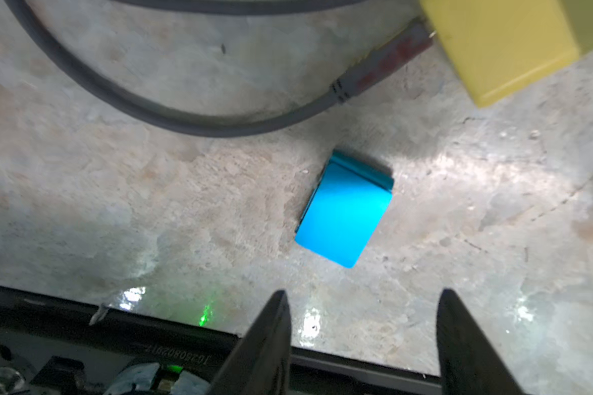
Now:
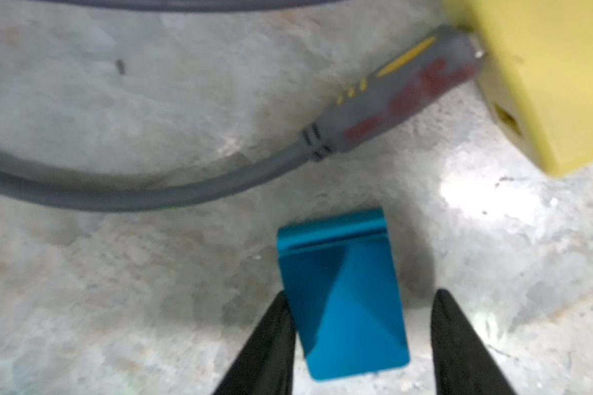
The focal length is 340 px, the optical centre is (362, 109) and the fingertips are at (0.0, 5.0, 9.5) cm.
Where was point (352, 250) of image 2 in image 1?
[364, 168]
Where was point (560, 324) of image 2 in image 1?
[517, 226]
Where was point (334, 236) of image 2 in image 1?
[353, 158]
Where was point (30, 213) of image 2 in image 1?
[170, 141]
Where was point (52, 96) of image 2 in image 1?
[184, 68]
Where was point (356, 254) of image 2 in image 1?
[366, 170]
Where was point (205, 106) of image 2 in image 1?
[273, 72]
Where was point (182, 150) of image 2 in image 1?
[259, 100]
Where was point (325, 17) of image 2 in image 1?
[345, 14]
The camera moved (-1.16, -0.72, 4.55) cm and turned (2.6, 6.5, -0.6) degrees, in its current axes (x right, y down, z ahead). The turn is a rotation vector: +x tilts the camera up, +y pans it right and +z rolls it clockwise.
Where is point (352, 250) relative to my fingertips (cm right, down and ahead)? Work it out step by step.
In image 1: (364, 168)
Lens distortion: small
With the camera's turn undone = (364, 168) rotated by (-2.6, -6.5, 0.6) degrees = (324, 184)
Parallax in y = 184 - 250 = -66 px
Pixels from centre = 184 - 109 = 75 px
Depth = (focal length × move down - pixels from centre × move ahead) / parallax = (340 × (-0.72) - 75 × 4.55) / (-66) = (-244.8 - 341.25) / (-66) = -586.05 / (-66) = 8.9 cm
Right of the camera ≈ -0.3 cm
Down from the camera ≈ 3.4 cm
From the fingertips = (right, down, depth) - fingertips = (-0.3, 3.4, 8.9) - (0.0, 5.0, 9.5) = (-0.3, -1.6, -0.6) cm
Would closing now pinch that exact spot? maybe
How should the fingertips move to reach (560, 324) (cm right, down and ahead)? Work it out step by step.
In image 1: (517, 226)
Lens distortion: small
With the camera's turn undone = (517, 226) rotated by (-2.6, -6.5, 0.6) degrees = (473, 239)
Parallax in x = 473 - 560 = -87 px
Pixels from centre = 473 - 362 = 111 px
Depth = (focal length × move right - pixels from centre × move ahead) / parallax = (340 × (-1.16) - 111 × 4.55) / (-87) = (-394.4 - 505.05) / (-87) = -899.45 / (-87) = 10.3 cm
Right of the camera ≈ 6.0 cm
Down from the camera ≈ 6.1 cm
From the fingertips = (right, down, depth) - fingertips = (6.0, 6.1, 10.3) - (0.0, 5.0, 9.5) = (6.0, 1.1, 0.8) cm
Would closing now pinch that exact spot? no
